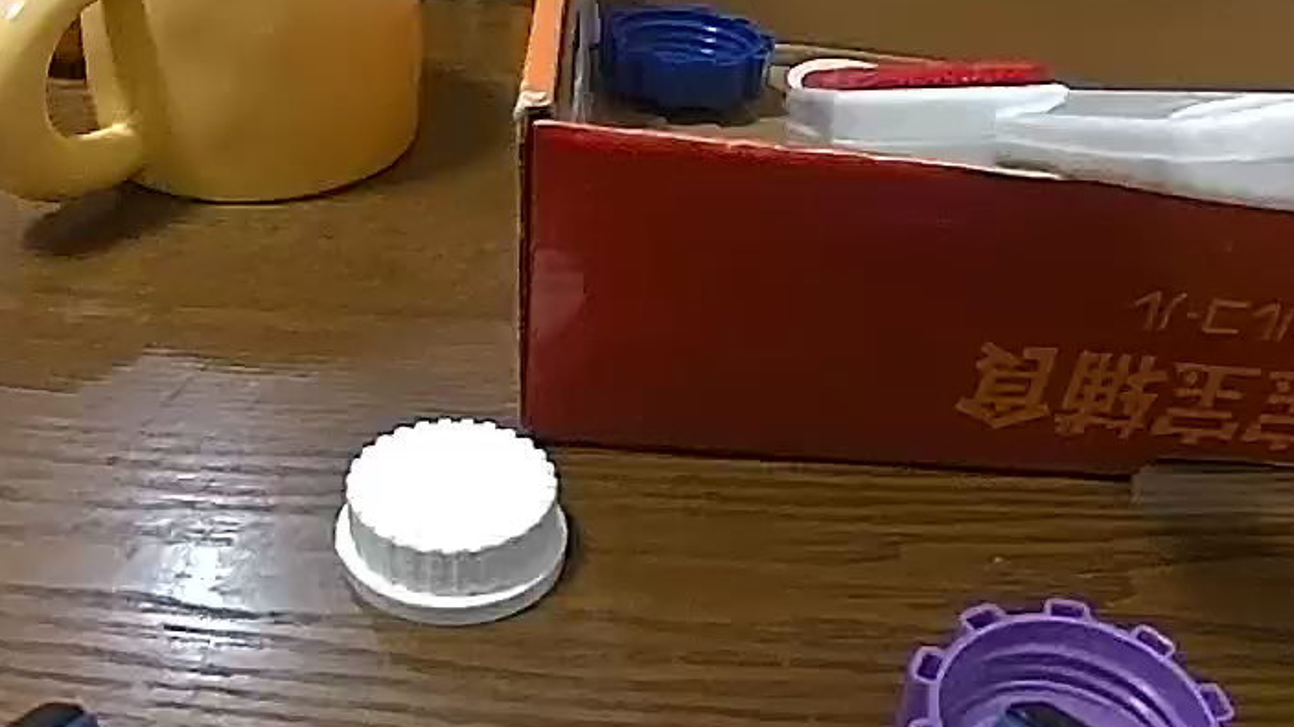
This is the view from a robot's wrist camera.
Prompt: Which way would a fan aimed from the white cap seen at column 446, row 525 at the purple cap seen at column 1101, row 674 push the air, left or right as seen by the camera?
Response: right

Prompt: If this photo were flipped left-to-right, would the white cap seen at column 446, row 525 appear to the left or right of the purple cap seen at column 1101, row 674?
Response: right

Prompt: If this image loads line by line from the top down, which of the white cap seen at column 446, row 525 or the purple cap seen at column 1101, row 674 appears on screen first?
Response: the white cap

